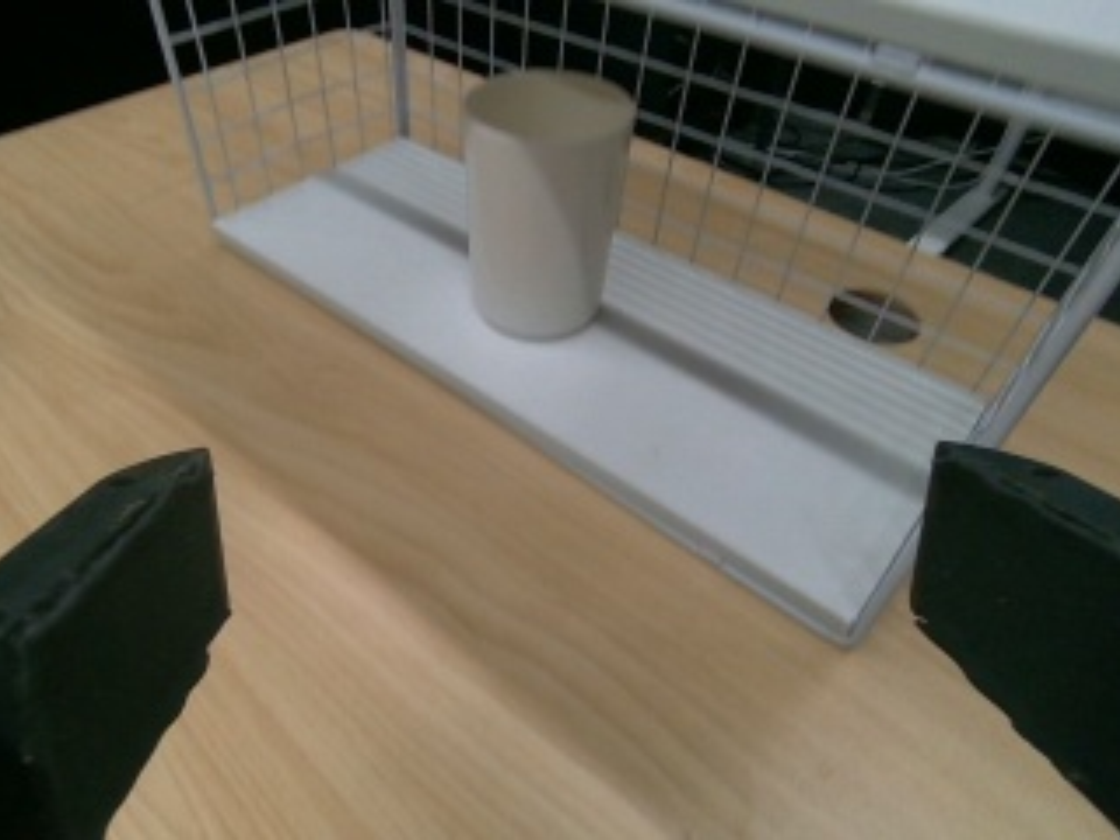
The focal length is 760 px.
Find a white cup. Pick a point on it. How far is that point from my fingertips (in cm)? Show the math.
Where the fingertips would meet: pixel (559, 463), depth ≈ 11.2 cm
White cup: pixel (547, 117), depth ≈ 34.5 cm
Ahead = object depth − fingertip depth = 34.5 − 11.2 = 23.3 cm
Right of the fingertips ≈ 1.3 cm
Down from the fingertips ≈ -14.4 cm
Distance = √(ahead² + right² + down²) = √(23.3² + 1.3² + (-14.4)²) = 27.4 cm
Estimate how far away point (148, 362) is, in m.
0.379
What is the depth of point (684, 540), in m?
0.307
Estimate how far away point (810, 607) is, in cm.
27.9
